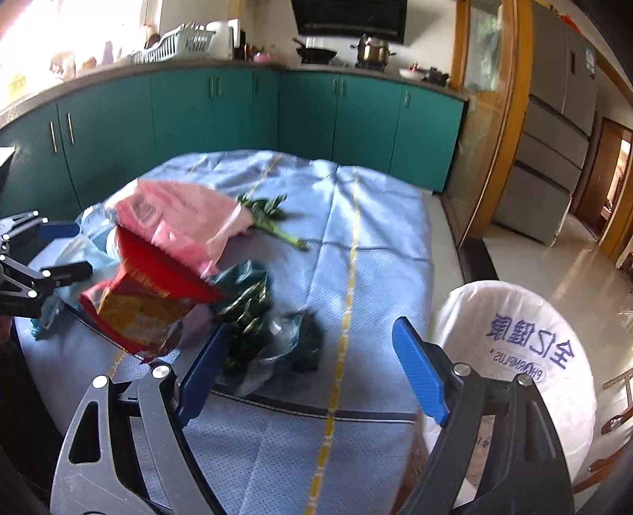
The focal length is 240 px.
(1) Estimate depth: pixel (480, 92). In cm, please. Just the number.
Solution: 90.8
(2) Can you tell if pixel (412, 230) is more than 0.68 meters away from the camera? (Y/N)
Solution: N
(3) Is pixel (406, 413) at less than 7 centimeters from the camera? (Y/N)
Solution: N
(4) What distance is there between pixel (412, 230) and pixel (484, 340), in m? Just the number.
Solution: 0.188
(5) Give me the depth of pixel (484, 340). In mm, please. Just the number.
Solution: 261
